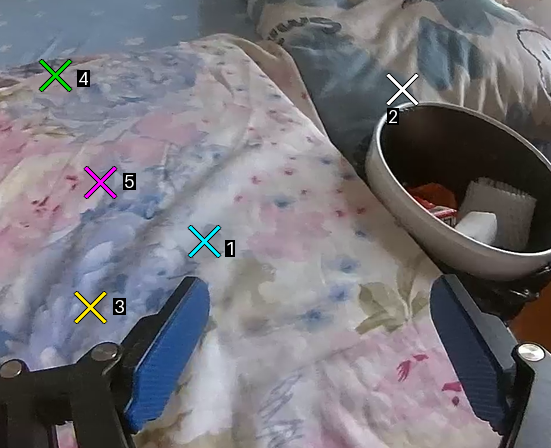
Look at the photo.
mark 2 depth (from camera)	14.4 inches
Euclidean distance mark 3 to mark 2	14.4 inches
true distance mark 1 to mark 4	12.7 inches
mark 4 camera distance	14.0 inches
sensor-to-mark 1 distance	8.8 inches
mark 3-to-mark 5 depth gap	2.6 inches
